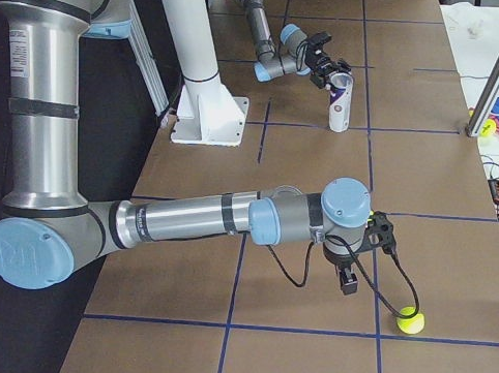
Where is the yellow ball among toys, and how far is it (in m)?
(488, 128), 1.547 m
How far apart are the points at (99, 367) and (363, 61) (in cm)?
153.7
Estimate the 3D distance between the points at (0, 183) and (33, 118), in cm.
37.0
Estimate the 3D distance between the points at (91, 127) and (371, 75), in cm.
111.8
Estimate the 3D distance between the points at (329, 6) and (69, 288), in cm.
179.0
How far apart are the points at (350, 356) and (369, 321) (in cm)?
10.8
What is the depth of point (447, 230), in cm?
119.8
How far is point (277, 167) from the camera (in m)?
1.346
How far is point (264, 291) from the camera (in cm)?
107.8
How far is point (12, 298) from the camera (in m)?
0.894
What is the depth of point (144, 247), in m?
1.162
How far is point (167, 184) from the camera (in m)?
1.301
